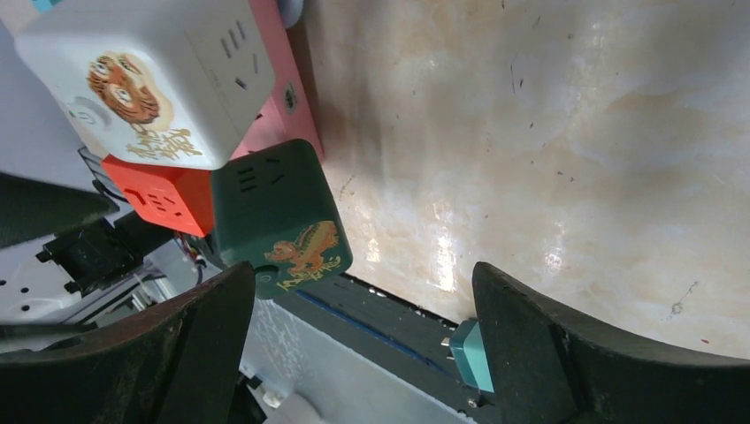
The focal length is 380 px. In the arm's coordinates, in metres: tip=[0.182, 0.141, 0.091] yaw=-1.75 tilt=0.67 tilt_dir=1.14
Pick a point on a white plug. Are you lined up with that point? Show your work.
White plug: at (155, 65)
Going straight down, the gripper lands at: (463, 171)
Gap right in the image ≈ -0.059 m
Gap up in the image ≈ 0.073 m
Image right, in the arm's axes = (cos(yaw), sin(yaw)) = (cos(-1.75), sin(-1.75)) = (-0.178, -0.984)
Image up, in the arm's axes = (-sin(yaw), cos(yaw)) = (0.984, -0.178)
Move = gap right · image right + gap up · image up = -0.059 · (-0.178, -0.984) + 0.073 · (0.984, -0.178) = (0.082, 0.045) m
New position = tip + move = (0.182, 0.141) + (0.082, 0.045) = (0.264, 0.186) m
Length of the move = √(0.082² + 0.045²) = 0.094 m
Lined up (within 0.02 m)? 0.094 ≥ 0.02, so no
